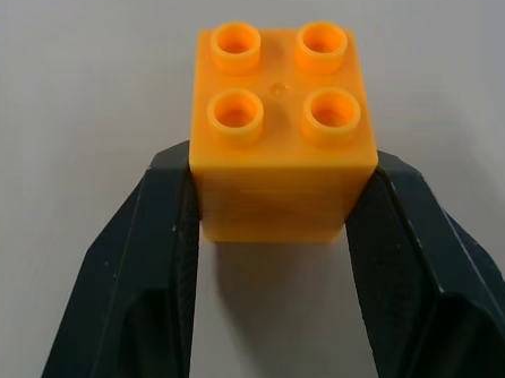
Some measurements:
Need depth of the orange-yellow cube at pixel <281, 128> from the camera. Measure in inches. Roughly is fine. 3 in.
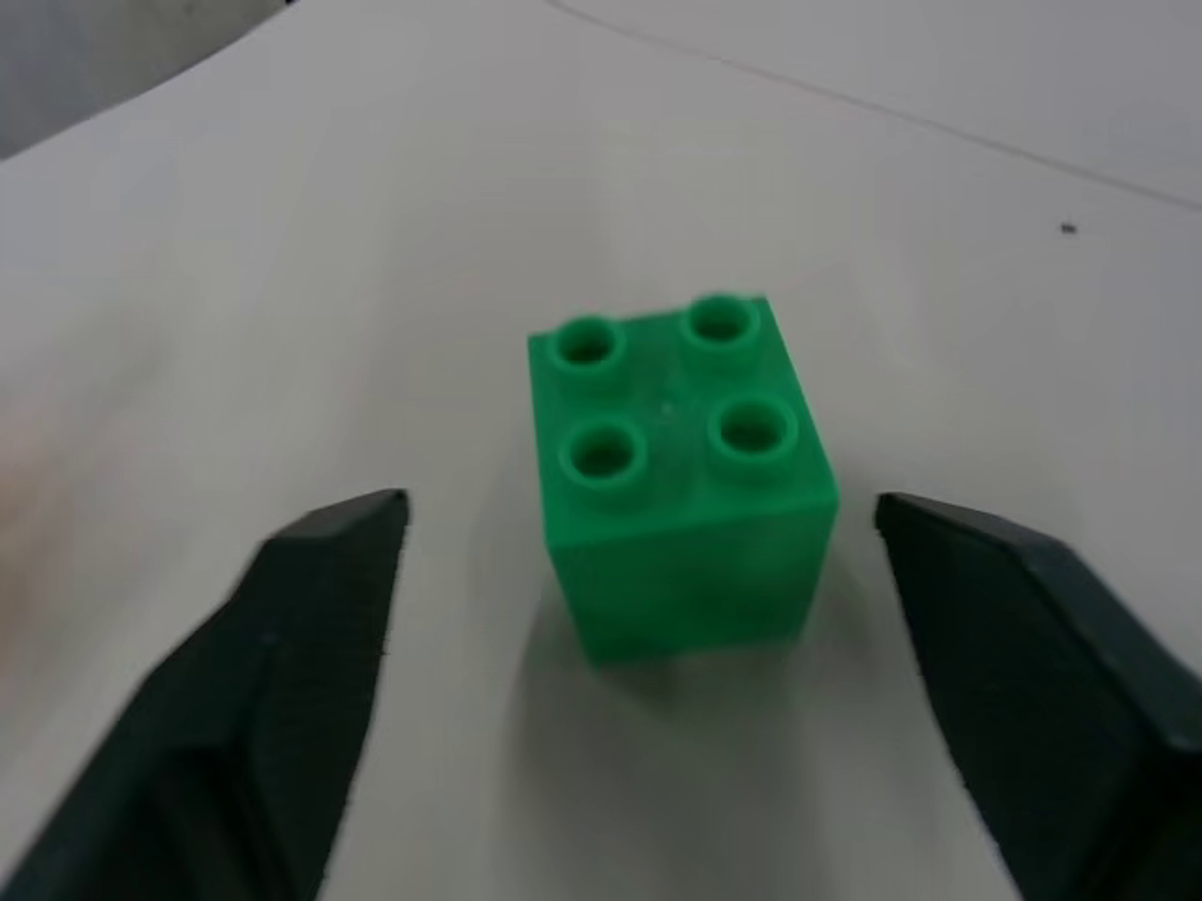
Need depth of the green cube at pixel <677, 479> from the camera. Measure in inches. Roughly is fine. 3 in.
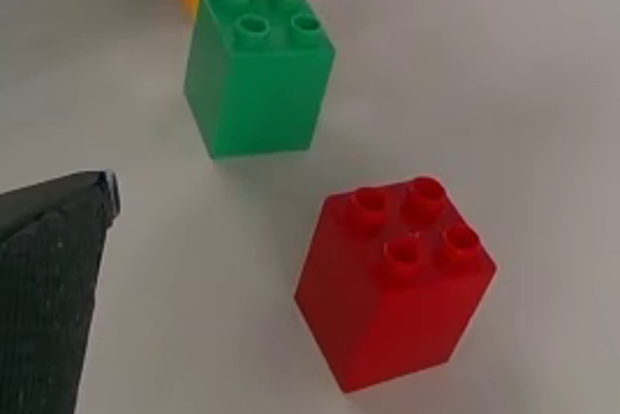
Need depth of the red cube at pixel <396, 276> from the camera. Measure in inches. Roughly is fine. 8 in.
